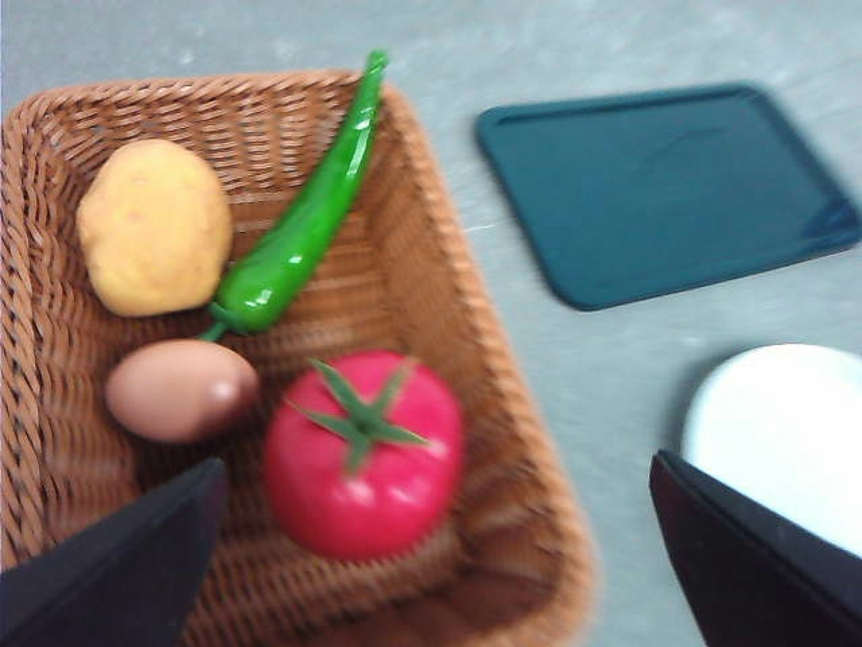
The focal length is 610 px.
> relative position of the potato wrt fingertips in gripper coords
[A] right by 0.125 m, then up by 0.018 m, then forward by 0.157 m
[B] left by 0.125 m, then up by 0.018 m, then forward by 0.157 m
[B]
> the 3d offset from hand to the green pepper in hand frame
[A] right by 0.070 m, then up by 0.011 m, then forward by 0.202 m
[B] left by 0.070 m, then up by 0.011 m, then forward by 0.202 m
[B]
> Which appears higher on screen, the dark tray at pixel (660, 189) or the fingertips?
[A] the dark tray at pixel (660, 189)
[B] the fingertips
[A]
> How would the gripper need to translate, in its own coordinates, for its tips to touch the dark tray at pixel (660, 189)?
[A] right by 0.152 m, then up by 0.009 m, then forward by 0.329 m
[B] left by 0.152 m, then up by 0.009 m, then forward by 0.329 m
[A]
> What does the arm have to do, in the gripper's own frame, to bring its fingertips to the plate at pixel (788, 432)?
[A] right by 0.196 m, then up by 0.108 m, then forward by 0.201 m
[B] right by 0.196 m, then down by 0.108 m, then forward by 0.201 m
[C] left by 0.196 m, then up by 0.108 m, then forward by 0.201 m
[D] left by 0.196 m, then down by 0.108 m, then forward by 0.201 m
[B]
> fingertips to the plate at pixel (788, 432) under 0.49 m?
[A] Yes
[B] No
[A]
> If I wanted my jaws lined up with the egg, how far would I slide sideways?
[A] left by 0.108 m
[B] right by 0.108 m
[A]
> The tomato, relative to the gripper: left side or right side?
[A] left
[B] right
[A]
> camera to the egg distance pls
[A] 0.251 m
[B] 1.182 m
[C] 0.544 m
[A]
